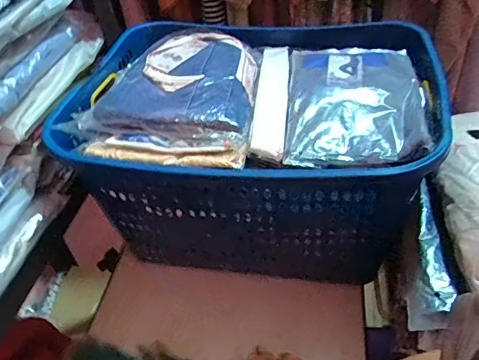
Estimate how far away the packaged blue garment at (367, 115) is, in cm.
66.2
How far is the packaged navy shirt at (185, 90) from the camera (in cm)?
68.9
